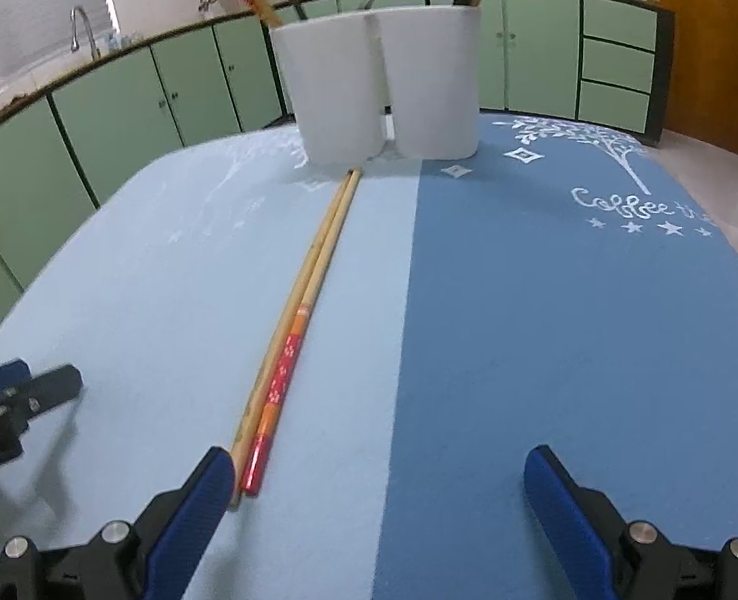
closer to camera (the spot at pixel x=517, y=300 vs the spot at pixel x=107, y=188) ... spot at pixel x=517, y=300
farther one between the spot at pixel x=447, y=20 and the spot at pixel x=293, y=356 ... spot at pixel x=447, y=20
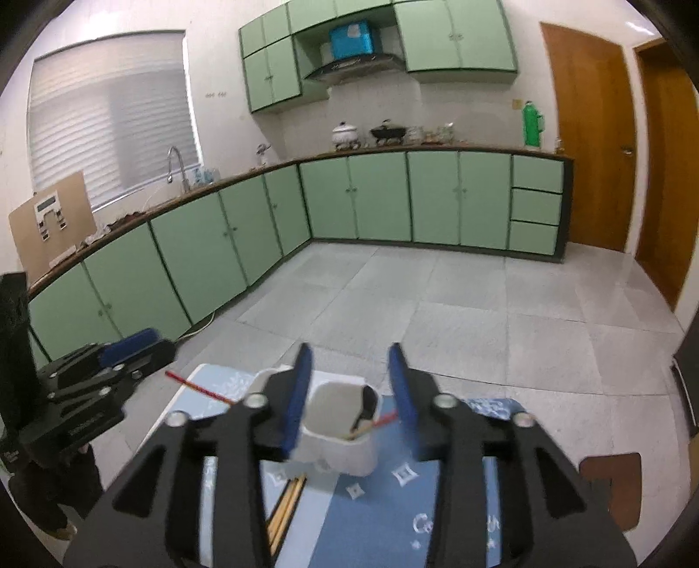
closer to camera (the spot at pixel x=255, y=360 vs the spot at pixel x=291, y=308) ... spot at pixel x=255, y=360
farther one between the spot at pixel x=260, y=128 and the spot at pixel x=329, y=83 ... spot at pixel x=260, y=128
